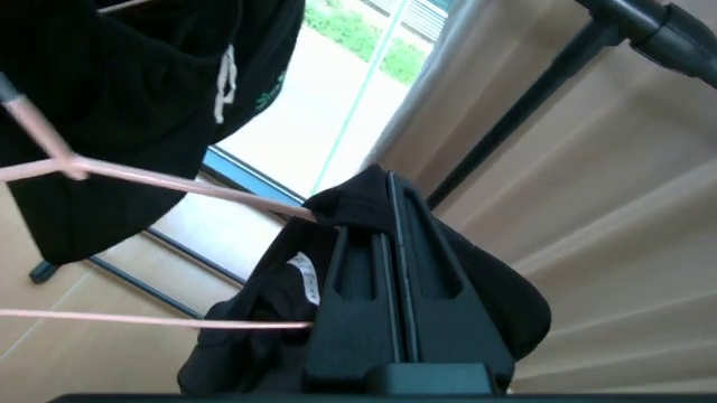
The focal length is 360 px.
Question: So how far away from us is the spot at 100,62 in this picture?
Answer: 38.1 centimeters

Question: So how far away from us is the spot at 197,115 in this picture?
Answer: 54.0 centimeters

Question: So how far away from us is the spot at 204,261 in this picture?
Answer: 118.9 centimeters

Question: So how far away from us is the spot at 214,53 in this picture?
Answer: 45.7 centimeters

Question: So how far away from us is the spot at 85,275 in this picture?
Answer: 107.4 centimeters

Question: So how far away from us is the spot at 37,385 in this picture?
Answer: 91.5 centimeters

